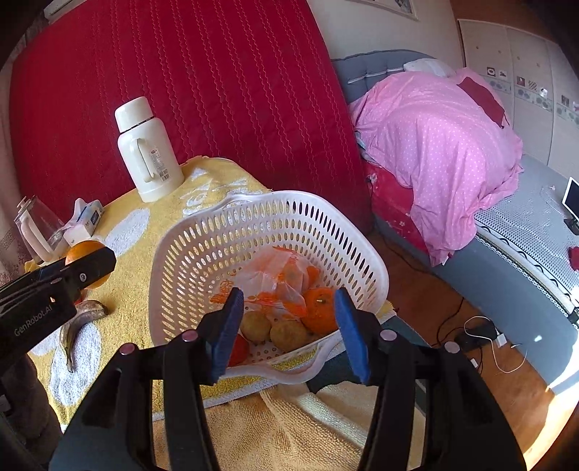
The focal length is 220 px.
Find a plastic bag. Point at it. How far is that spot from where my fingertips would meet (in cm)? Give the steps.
Where the fingertips would meet: pixel (288, 298), depth ≈ 12.9 cm
Plastic bag: pixel (276, 277), depth ≈ 17.1 cm
Forward = object depth - fingertip depth = 17.1 - 12.9 = 4.2 cm
Right of the fingertips ≈ -0.9 cm
Down from the fingertips ≈ -0.6 cm
Distance = √(forward² + right² + down²) = √(4.2² + (-0.9)² + (-0.6)²) = 4.3 cm
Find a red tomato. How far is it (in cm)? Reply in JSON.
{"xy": [240, 352], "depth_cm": 15.0}
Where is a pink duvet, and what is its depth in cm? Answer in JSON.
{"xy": [417, 123], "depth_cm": 73.6}
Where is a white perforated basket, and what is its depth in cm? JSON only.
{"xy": [212, 244], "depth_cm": 22.4}
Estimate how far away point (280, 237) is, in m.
0.245
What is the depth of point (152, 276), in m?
0.147
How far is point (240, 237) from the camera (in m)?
0.232
